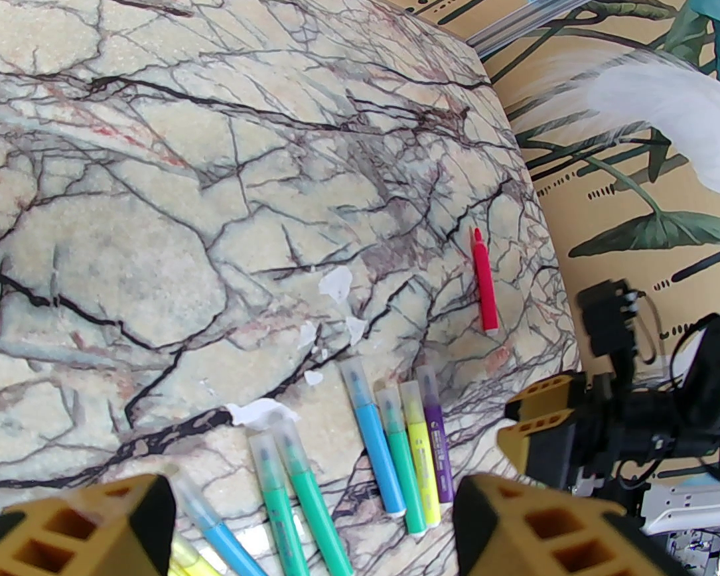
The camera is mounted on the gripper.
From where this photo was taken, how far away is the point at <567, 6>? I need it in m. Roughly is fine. 0.62 meters.
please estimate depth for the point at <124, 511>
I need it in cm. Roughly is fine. 7 centimeters.
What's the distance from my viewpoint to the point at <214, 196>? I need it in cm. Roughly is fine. 27 centimeters.
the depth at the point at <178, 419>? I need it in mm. 225 millimeters.
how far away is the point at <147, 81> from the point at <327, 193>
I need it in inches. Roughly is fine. 6 inches.
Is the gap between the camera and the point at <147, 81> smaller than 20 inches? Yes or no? Yes.
